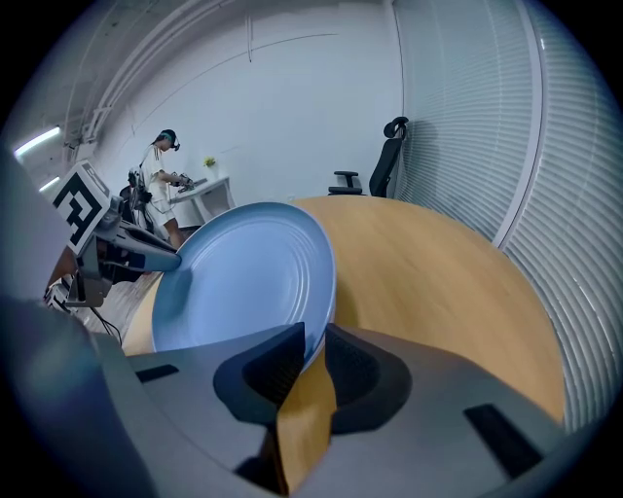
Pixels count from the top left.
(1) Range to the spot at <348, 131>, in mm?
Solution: Its depth is about 1227 mm.
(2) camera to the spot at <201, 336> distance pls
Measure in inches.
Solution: The camera is 5.2 in from the spot at <201, 336>.
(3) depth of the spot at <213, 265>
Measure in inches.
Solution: Roughly 6.9 in.
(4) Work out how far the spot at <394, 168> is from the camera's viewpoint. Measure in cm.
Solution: The spot at <394, 168> sits about 114.9 cm away.
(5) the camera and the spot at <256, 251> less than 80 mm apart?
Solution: no
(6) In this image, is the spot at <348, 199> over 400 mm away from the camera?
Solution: yes
